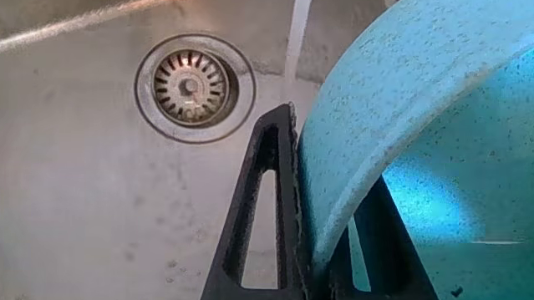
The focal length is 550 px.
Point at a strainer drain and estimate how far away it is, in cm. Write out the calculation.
Location: (195, 87)
Opposite edges: (135, 88), (254, 88)
Span in the image = 254 - 135 = 119 px
Real span ~ 11.6 cm
Distance = focal length * real span / span in the image = 550 * 11.6 / 119 = 53.6 cm
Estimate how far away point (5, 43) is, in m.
0.531
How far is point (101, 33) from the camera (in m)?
0.547
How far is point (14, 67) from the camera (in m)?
0.527
